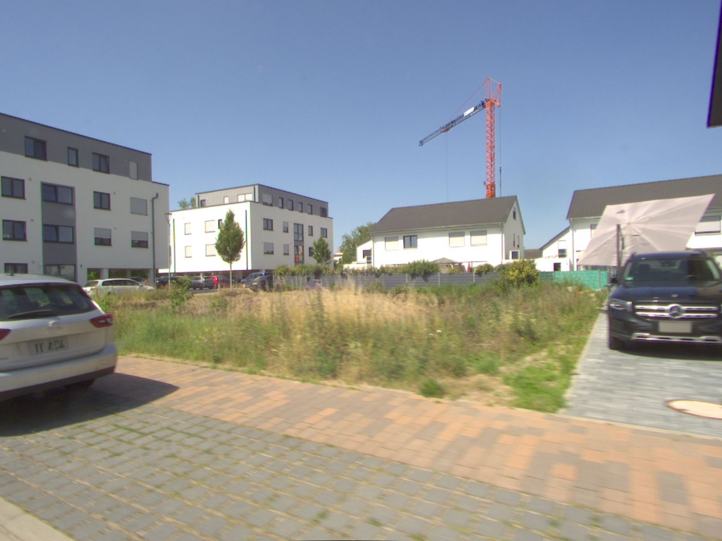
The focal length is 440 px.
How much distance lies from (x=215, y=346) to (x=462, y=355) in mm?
4011

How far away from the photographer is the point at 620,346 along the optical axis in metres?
7.62

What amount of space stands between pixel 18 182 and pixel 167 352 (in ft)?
103

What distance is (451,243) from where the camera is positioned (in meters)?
44.8

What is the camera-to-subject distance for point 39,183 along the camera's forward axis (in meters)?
31.1

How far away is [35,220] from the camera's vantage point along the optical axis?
3076cm

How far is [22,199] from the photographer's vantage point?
30.1m

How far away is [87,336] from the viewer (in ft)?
15.5

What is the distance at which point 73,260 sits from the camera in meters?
33.2

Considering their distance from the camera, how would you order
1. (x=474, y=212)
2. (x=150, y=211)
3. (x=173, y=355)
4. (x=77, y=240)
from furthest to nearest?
1. (x=474, y=212)
2. (x=150, y=211)
3. (x=77, y=240)
4. (x=173, y=355)

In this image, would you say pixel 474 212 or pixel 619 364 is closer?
pixel 619 364

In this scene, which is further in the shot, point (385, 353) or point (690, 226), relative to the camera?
point (690, 226)

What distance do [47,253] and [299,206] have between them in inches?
1332

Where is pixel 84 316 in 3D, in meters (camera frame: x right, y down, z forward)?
(-3.01, 0.48, 4.68)

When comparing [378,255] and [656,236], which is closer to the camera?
[656,236]

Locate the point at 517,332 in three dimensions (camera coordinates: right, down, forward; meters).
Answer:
(3.10, 1.18, 8.93)

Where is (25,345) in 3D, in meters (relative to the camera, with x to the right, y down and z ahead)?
(-3.29, 0.71, 4.20)

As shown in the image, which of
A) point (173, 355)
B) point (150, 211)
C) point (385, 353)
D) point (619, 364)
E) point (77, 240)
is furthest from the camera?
point (150, 211)

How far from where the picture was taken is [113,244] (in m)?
36.1

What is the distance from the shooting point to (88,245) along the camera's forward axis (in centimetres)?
3423

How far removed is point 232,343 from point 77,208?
110ft

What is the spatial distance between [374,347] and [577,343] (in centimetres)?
437

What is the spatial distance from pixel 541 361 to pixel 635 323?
158 centimetres
